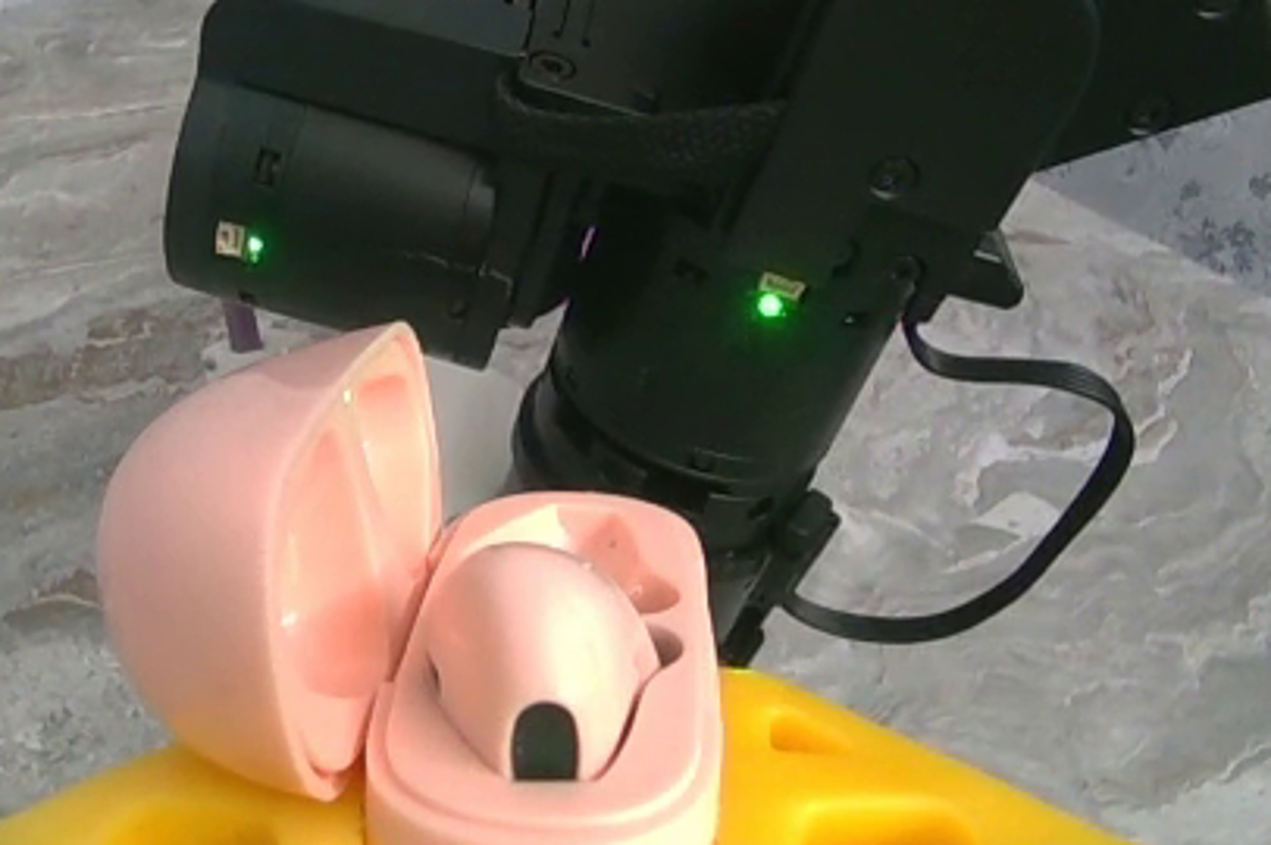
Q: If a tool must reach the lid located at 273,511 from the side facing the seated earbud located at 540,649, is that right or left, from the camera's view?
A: right
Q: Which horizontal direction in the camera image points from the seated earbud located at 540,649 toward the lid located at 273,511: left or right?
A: left
